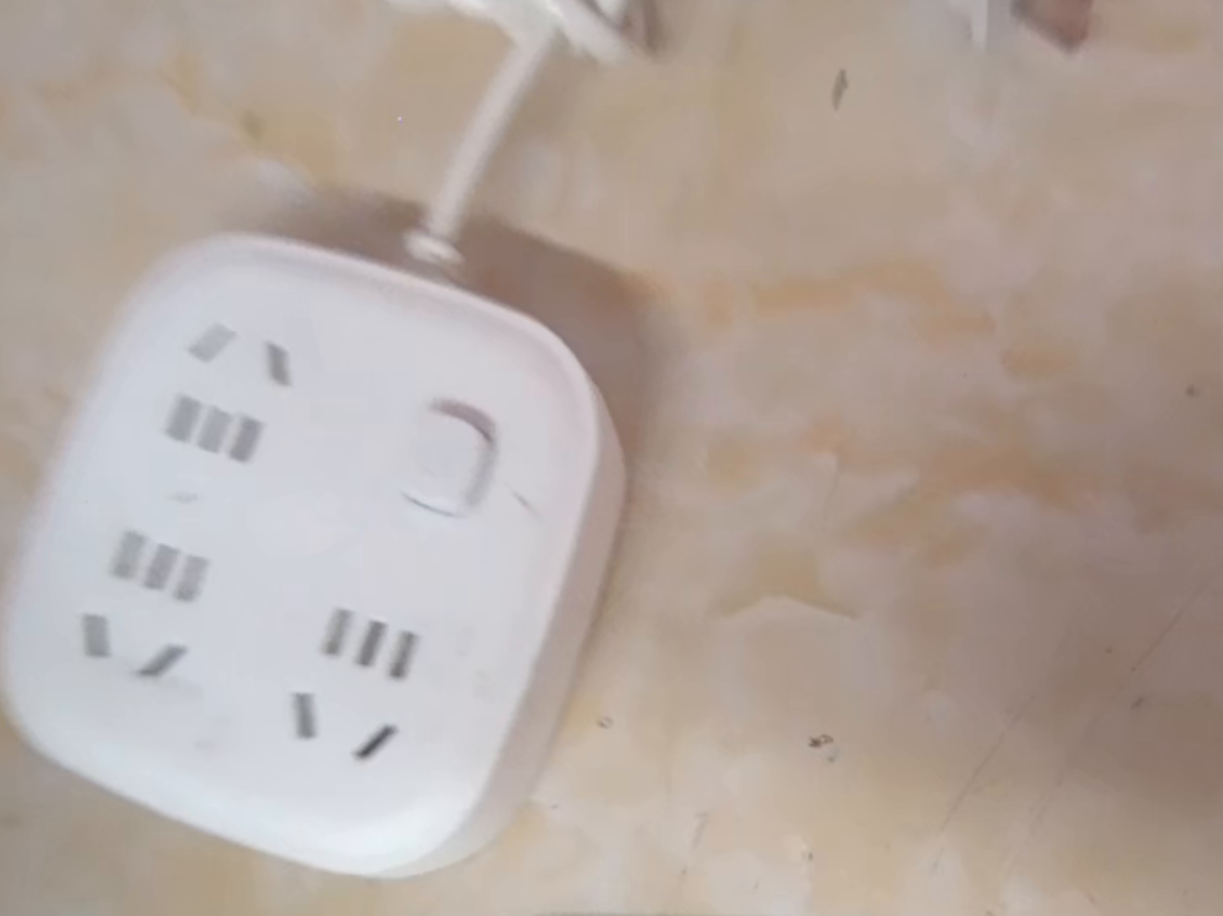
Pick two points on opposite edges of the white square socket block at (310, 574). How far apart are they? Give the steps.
Actual size ≈ 9.8 cm
Edge pixels: (217, 833), (419, 275)
Apparent size = √((419 - 217)² + (833 - 275)²) = 593 px
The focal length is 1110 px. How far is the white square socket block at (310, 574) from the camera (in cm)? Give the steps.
Distance from the camera = focal length · actual size / apparent size = 1110 · 9.8 / 593 = 18.3 cm
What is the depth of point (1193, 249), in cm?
21.7
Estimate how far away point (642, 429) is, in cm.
22.3
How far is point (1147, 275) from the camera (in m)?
0.217
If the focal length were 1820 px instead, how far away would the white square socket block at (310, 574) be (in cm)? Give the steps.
Distance from the camera = focal length · actual size / apparent size = 1820 · 9.8 / 593 = 30.1 cm
